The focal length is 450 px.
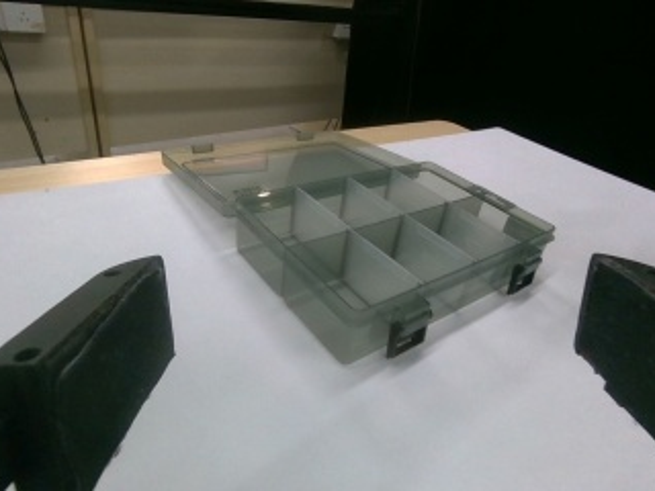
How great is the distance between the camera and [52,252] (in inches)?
11.24

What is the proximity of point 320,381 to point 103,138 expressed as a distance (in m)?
1.460

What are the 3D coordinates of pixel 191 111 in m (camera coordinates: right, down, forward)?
(-0.486, -0.478, 1.585)

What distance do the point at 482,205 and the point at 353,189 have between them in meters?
0.110

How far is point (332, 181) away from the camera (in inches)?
13.48

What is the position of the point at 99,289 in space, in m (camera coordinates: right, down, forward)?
(-0.039, 0.008, 0.076)

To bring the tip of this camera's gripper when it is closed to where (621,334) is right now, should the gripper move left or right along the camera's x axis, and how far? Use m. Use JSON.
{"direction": "right", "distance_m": 0.043}

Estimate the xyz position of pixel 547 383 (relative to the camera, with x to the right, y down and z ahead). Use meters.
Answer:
(0.125, 0.078, 0.250)

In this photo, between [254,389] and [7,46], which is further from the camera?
[7,46]

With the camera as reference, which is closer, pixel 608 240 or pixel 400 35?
pixel 608 240

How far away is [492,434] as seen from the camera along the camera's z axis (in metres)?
0.216

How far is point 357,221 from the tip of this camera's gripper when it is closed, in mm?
235

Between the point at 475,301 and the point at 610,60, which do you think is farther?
the point at 610,60

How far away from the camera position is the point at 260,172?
1.386 ft

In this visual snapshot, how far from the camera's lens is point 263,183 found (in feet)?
1.330

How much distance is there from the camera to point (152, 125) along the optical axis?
1.520 metres

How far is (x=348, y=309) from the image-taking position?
0.711 feet

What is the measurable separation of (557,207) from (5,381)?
493 millimetres

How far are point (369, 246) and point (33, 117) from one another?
4.498ft

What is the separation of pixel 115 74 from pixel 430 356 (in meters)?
1.438

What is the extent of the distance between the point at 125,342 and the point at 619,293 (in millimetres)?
88

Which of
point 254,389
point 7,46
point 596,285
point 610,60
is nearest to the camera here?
point 596,285

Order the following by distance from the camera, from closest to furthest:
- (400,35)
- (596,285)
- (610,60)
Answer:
(596,285) → (610,60) → (400,35)

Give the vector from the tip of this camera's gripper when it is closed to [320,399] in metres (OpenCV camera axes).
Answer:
(-0.014, 0.069, 0.107)

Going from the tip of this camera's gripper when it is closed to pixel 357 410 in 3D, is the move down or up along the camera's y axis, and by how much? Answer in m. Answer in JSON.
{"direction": "down", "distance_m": 0.073}

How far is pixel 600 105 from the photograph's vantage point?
1.008m

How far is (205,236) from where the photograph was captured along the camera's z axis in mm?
325
